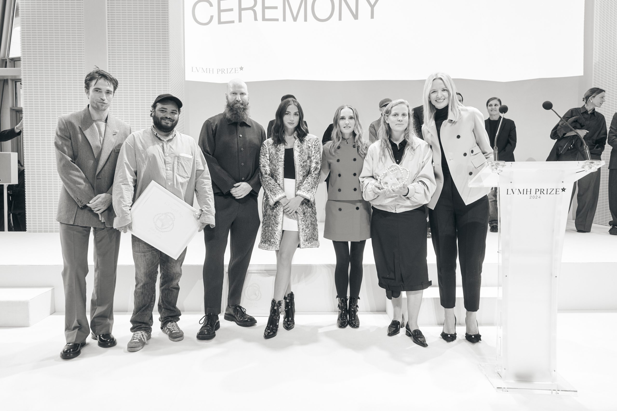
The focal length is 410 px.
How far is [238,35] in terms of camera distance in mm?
5285

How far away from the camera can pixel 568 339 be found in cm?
280

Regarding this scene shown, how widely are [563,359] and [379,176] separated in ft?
5.18

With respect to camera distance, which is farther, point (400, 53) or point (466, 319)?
point (400, 53)

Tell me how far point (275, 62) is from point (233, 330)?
3634 millimetres

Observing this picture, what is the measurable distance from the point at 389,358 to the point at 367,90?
459 cm

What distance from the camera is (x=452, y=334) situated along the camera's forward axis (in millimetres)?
2795

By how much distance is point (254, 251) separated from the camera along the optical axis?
4121 millimetres

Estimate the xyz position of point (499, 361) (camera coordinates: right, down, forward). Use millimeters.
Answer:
(1043, 856, 2252)

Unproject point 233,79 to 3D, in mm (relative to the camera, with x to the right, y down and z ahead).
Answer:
(-533, -891, 2914)

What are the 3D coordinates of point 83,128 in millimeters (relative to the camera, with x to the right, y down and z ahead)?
(-1390, -478, 2541)

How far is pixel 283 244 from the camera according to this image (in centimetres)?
294

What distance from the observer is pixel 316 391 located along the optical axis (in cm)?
211

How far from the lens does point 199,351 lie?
2607mm

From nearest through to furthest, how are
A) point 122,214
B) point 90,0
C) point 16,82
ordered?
point 122,214
point 90,0
point 16,82

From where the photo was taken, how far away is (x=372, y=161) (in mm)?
2795

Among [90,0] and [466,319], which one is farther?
[90,0]

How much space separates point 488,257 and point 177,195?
8.82 feet

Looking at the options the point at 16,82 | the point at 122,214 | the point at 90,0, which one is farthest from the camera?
the point at 16,82

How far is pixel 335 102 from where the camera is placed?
246 inches

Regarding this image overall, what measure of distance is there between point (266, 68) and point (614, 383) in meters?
4.71

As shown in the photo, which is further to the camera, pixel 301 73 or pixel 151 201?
pixel 301 73

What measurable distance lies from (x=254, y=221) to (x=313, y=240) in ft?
1.48
